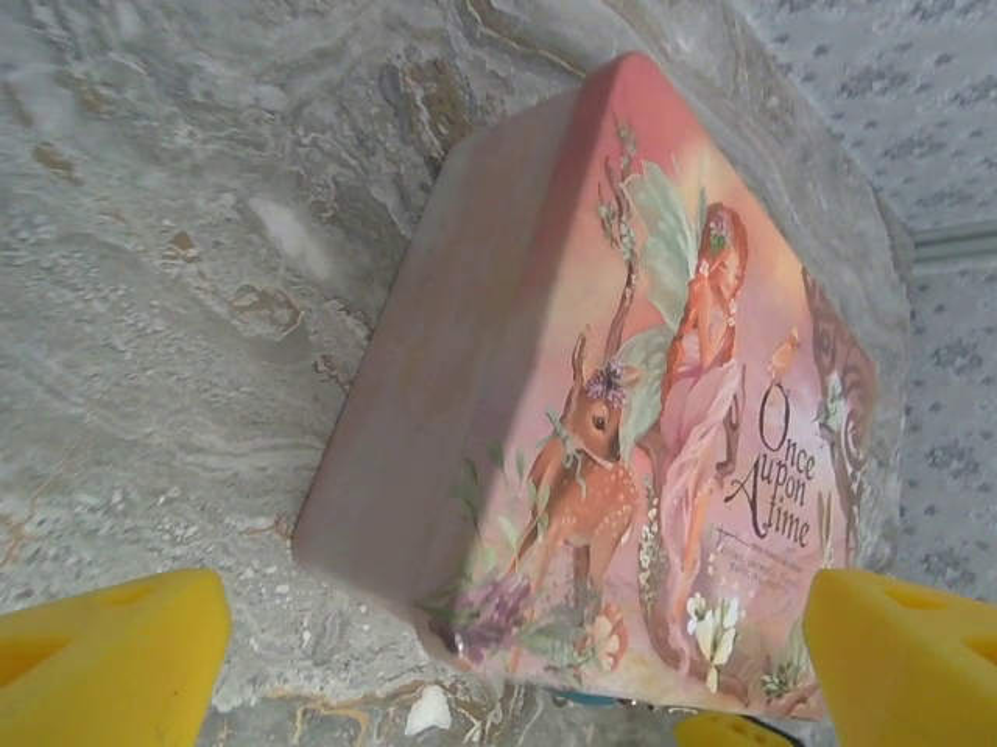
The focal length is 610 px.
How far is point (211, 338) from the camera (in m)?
0.179
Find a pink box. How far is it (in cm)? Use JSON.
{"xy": [594, 462], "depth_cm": 16.4}
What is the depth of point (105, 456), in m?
0.161
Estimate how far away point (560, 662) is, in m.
0.155
